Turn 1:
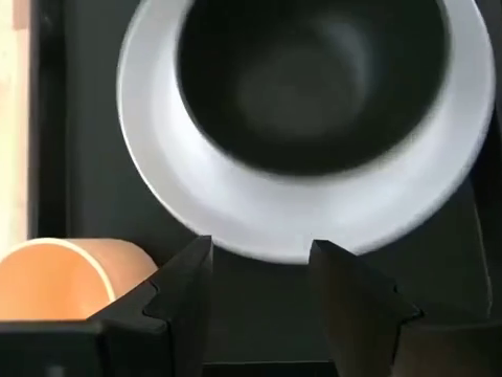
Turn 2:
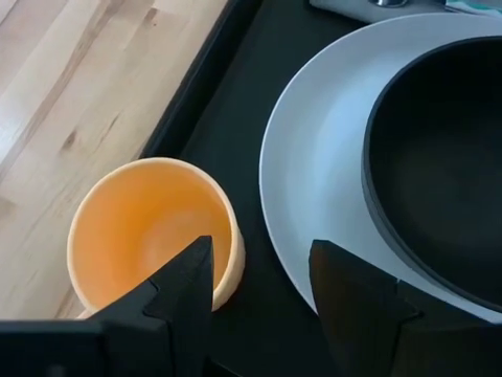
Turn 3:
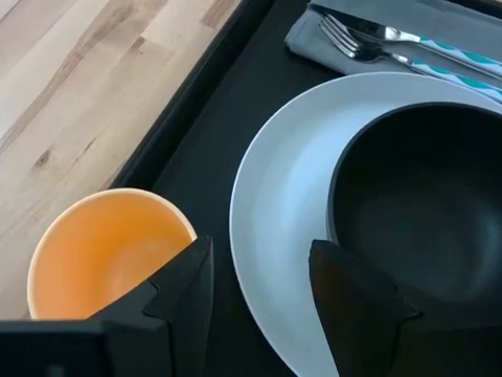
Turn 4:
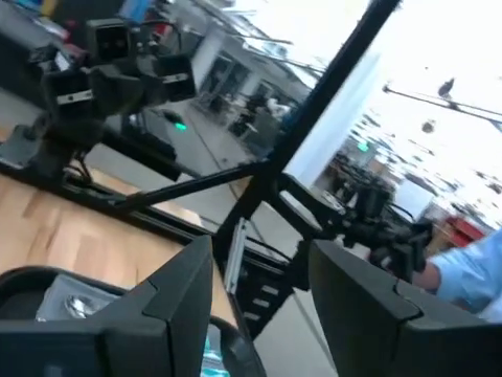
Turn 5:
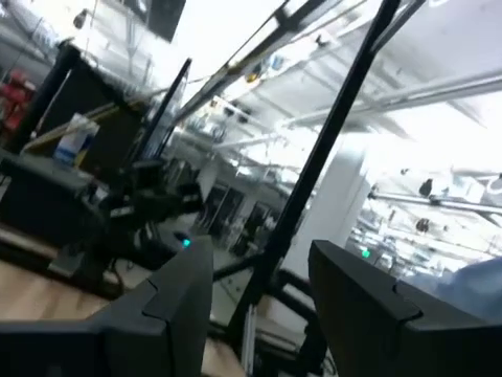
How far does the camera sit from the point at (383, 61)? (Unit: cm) Approximately 363.3 cm.
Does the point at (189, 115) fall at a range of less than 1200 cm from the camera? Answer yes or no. yes
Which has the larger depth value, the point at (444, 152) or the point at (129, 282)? The point at (444, 152) lies farther out.
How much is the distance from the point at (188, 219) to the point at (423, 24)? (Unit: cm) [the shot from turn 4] Somewhere around 392.1 cm.
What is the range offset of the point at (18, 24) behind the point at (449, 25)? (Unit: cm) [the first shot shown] 13.5 cm.
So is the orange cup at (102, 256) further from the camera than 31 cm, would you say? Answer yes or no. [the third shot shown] no
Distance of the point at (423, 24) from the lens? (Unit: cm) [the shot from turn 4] Maybe 367.1 cm.
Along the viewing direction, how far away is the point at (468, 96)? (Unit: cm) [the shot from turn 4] Looks like 396.1 cm.
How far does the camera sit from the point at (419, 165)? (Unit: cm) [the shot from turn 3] I'd estimate 26.8 cm.
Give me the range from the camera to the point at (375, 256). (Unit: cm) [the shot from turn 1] 25.7 cm or so.
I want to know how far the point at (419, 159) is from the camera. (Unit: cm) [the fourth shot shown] 427.5 cm.
